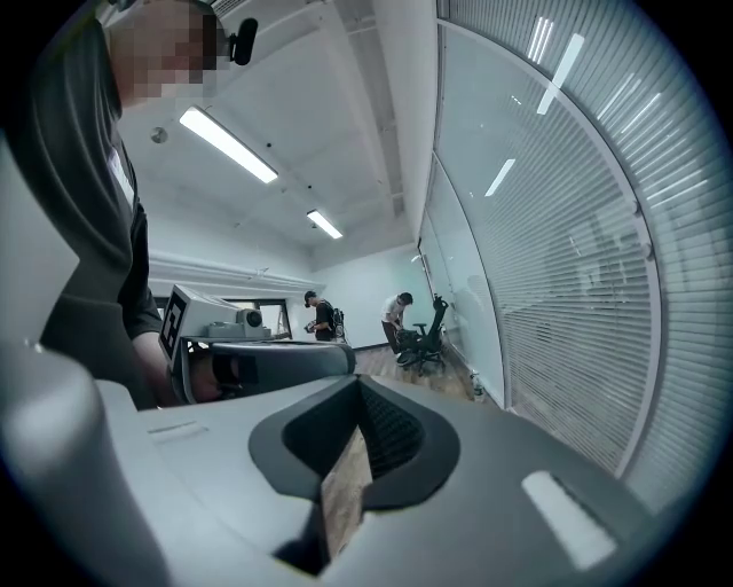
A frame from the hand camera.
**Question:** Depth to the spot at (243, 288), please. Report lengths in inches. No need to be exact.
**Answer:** 109 in.

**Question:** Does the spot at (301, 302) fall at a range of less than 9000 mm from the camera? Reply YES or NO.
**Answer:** YES.

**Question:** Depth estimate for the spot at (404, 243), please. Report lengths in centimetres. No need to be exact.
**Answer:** 508 cm.

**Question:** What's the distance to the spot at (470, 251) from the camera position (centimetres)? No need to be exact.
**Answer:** 149 cm.

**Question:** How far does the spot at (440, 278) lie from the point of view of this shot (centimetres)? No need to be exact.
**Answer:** 314 cm.

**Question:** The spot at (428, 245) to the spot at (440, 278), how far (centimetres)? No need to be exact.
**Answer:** 77 cm.

